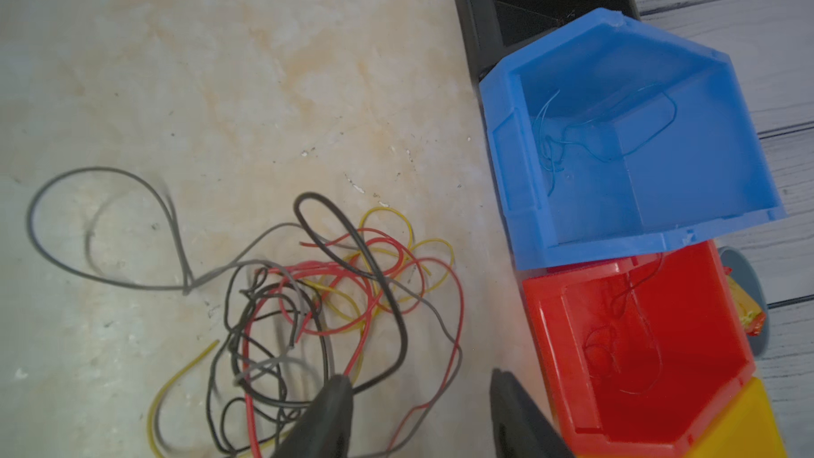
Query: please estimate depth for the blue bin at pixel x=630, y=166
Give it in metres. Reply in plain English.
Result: About 0.354 m from the camera.
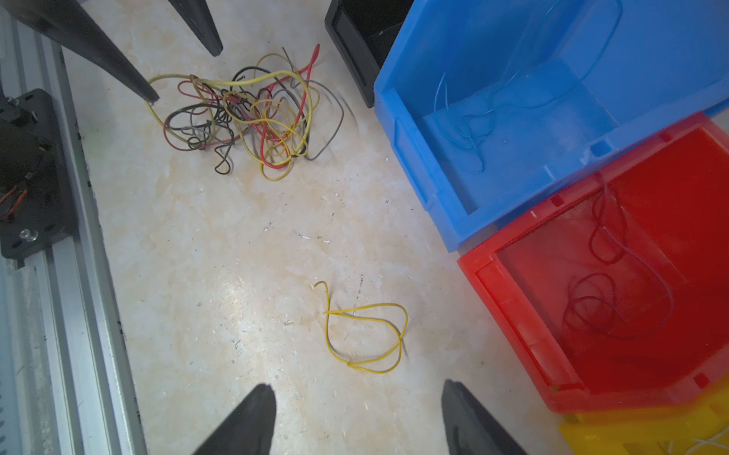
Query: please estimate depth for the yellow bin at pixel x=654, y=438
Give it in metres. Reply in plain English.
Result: About 0.137 m from the camera.
